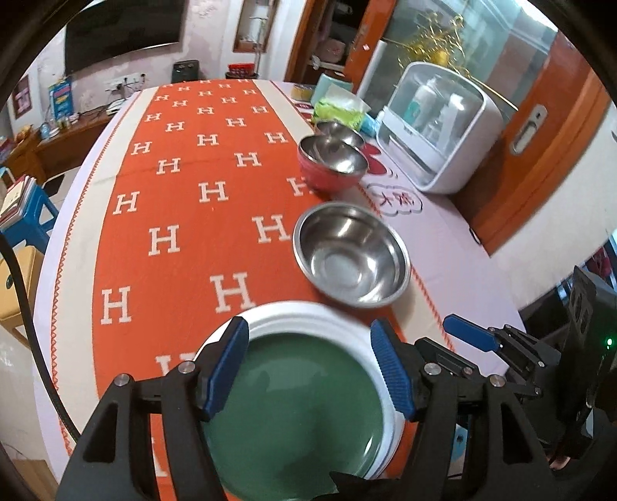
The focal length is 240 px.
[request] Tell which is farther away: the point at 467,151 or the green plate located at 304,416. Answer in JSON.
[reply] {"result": "point at 467,151"}
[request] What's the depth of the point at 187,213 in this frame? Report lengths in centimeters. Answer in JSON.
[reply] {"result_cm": 30.1}
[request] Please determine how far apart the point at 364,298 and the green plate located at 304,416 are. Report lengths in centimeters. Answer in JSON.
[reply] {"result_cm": 15.9}
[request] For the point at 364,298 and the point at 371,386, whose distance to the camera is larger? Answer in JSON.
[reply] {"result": "point at 364,298"}
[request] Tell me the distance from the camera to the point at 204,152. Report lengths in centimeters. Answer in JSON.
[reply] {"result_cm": 38.5}
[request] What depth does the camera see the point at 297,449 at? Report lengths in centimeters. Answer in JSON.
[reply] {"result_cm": 16.5}
